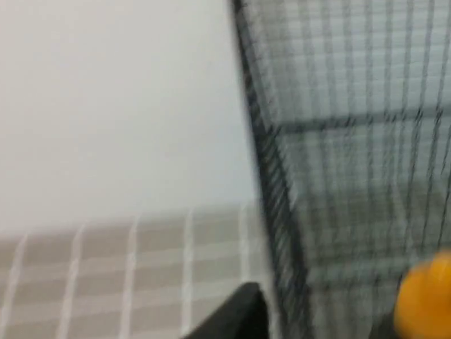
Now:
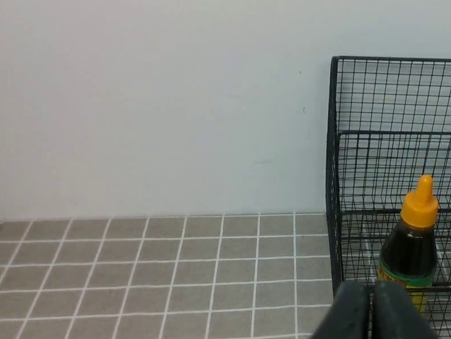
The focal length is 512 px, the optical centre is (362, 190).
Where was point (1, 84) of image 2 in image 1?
out of view
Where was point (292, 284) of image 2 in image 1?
hidden
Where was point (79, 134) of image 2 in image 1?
out of view
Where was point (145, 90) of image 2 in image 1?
out of view
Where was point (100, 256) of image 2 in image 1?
out of view
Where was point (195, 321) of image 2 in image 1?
out of view
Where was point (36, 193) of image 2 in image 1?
out of view
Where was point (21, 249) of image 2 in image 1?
out of view
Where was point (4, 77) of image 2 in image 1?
out of view
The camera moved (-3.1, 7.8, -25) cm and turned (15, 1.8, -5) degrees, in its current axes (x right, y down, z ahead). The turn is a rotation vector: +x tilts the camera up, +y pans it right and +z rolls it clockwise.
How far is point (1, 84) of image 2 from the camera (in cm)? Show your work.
Match in image 1: out of view, so can't triangulate
Estimated depth ≈ 53.5 cm
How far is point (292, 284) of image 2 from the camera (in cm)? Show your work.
Match in image 1: hidden, so can't triangulate
Estimated depth ≈ 62.8 cm
